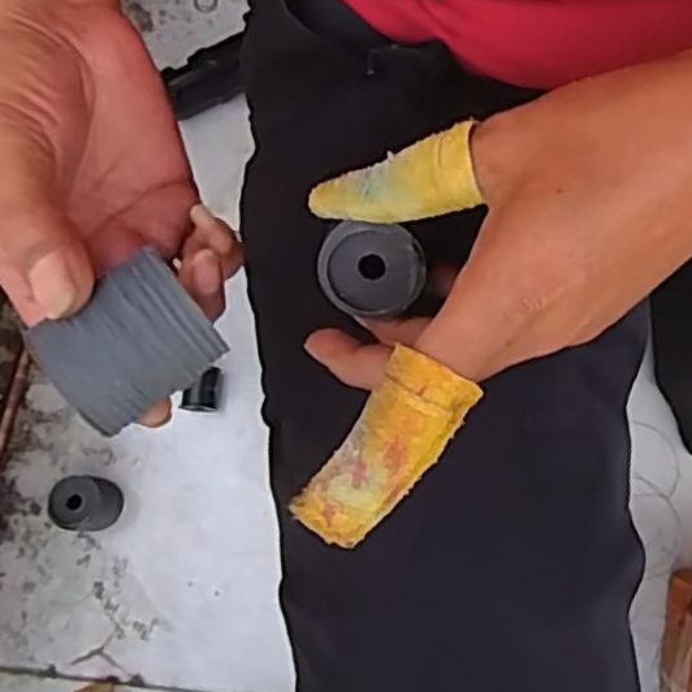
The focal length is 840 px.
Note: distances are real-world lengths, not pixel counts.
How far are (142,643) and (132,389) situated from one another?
20.19 inches

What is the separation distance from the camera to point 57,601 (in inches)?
28.86

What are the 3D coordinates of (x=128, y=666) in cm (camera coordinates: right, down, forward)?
(-17.6, 26.4, 71.4)

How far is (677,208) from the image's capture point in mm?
261

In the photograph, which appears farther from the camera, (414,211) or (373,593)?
(373,593)

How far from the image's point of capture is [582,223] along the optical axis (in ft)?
0.838

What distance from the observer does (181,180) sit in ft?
1.196

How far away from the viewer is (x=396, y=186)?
0.302m

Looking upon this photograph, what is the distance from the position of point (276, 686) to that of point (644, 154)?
1.917 feet

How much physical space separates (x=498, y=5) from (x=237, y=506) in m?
0.500

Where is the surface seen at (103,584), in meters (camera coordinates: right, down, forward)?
(-0.201, 0.202, 0.733)

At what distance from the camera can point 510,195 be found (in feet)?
0.885

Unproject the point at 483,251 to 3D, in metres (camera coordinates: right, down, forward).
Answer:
(0.045, -0.030, 0.269)

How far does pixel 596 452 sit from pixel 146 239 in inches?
8.78

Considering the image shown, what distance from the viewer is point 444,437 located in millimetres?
274

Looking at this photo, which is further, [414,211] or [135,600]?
[135,600]

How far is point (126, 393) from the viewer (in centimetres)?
27.2

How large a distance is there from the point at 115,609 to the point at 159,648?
5.0 cm

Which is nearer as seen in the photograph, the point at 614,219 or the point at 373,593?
the point at 614,219

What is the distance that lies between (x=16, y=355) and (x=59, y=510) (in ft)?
0.530

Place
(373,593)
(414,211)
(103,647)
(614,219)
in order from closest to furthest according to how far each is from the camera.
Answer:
(614,219) → (414,211) → (373,593) → (103,647)

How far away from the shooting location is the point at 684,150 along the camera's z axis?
25.1 cm

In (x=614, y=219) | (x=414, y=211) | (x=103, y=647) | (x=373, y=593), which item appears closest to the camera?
(x=614, y=219)
